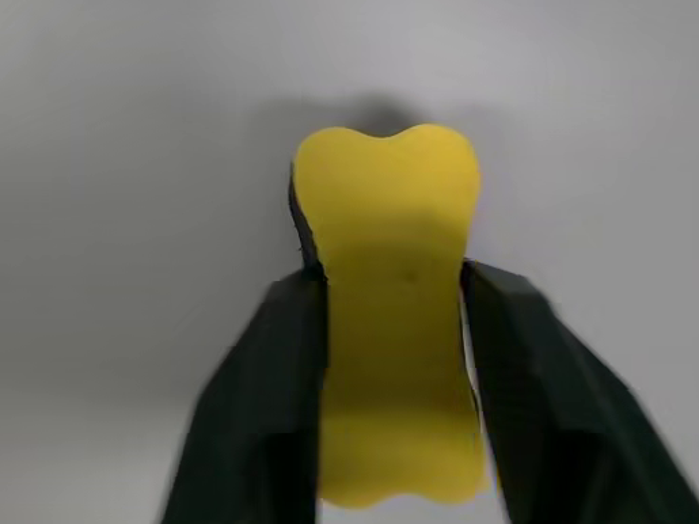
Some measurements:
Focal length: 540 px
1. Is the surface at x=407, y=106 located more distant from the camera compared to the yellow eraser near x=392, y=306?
yes
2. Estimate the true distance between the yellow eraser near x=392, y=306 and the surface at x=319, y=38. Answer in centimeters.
6.1
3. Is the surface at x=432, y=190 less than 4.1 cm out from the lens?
no
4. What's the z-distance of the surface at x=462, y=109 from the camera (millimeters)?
118
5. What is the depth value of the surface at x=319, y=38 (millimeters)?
113
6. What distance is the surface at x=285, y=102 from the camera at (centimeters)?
11.5
